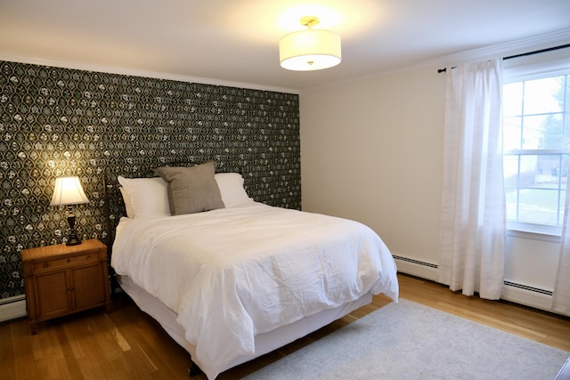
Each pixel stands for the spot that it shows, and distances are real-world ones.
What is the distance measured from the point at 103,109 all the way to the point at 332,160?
2718 mm

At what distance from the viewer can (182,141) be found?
381 cm

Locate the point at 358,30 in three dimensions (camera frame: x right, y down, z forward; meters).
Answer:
(0.54, -1.16, 2.49)

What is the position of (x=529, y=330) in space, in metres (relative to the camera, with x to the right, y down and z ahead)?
(1.84, 1.06, 2.56)

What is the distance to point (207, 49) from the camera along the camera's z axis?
9.34 feet

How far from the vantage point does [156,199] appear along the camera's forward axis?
10.7 feet

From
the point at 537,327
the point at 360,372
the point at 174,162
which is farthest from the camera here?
the point at 174,162

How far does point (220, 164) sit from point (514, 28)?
308cm

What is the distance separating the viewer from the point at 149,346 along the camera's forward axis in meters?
2.45

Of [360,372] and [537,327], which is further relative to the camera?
[537,327]

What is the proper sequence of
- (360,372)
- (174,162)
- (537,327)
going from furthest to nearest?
(174,162) → (537,327) → (360,372)

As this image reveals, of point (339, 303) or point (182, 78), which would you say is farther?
point (182, 78)

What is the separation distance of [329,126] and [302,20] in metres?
2.33

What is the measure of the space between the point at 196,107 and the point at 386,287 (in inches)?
109

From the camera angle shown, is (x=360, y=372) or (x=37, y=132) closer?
(x=360, y=372)

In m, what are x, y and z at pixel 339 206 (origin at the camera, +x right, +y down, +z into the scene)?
(0.73, 0.22, 4.53)

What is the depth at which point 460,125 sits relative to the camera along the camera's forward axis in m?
3.21

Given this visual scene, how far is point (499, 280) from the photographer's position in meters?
3.02

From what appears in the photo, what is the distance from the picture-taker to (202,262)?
2006 millimetres

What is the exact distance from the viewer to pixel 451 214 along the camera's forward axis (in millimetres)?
3338

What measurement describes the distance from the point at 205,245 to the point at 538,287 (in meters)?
2.80

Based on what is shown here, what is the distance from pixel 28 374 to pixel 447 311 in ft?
10.1

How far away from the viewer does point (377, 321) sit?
8.96 feet
